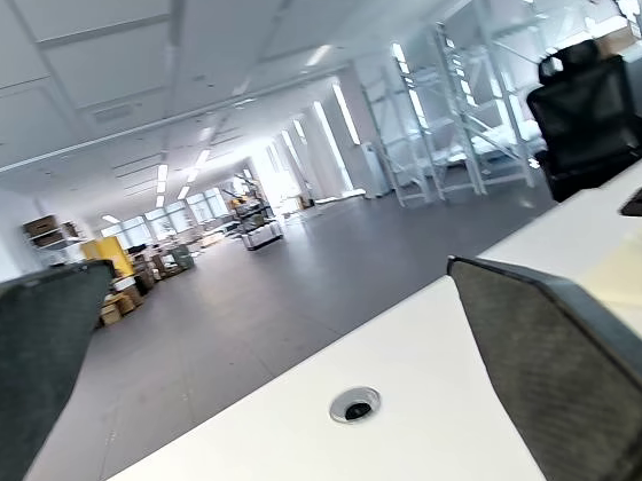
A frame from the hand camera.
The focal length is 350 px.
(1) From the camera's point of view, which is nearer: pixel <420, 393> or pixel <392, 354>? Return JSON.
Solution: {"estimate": "pixel <420, 393>"}
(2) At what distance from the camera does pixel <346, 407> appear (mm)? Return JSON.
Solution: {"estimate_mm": 421}
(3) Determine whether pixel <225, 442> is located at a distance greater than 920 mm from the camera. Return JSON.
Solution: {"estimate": false}
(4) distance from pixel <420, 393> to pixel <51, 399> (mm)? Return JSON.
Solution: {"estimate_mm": 404}
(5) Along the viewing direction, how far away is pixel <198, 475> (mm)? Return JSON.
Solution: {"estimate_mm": 385}
